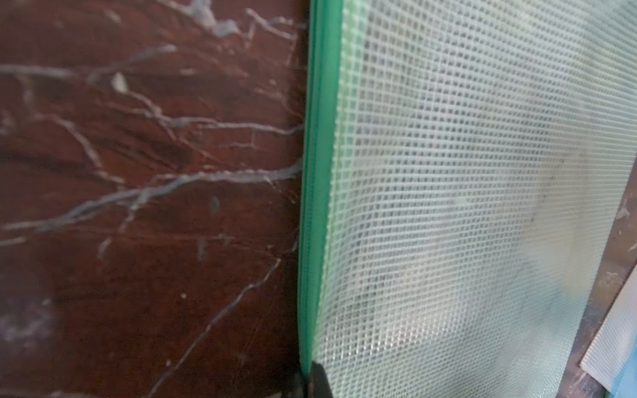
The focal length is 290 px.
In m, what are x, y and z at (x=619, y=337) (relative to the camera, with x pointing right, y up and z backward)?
(0.282, -0.123, -0.275)

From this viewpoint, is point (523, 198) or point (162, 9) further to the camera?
point (523, 198)

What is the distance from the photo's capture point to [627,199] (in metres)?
0.203

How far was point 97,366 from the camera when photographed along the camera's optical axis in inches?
2.56

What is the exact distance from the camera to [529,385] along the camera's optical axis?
18.6 cm

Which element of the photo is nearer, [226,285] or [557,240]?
[226,285]

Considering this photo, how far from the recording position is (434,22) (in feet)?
0.273

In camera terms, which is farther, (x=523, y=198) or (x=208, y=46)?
(x=523, y=198)

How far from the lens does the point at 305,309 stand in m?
0.088

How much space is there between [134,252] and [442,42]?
0.321 feet

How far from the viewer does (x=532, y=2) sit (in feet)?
0.332

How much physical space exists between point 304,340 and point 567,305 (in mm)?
196

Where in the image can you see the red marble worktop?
[75,181]

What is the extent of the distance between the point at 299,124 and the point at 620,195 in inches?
9.07

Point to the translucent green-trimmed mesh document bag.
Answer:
(450, 181)

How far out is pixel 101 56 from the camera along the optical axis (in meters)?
0.056

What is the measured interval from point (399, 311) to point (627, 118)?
0.166 meters

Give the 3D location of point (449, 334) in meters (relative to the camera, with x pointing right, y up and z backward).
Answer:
(0.056, -0.055, -0.124)

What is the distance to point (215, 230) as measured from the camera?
0.073m
